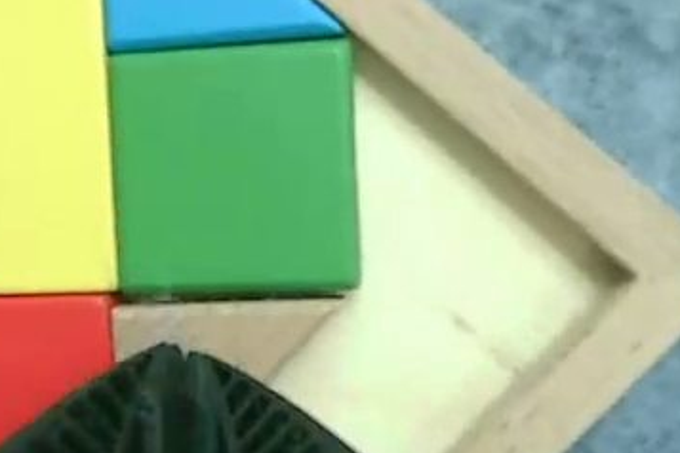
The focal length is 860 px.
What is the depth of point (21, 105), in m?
0.131
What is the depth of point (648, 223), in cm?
11.9
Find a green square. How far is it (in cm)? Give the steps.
Location: (231, 137)
Edge pixels: (229, 45), (241, 294)
Span in the image = sqrt((241 - 229)^2 + (294 - 45)^2) = 249 px
True span ≈ 3.7 cm
Distance from the camera = focal length * true span / span in the image = 860 * 3.7 / 249 = 12.8 cm
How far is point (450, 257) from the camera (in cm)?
12.7
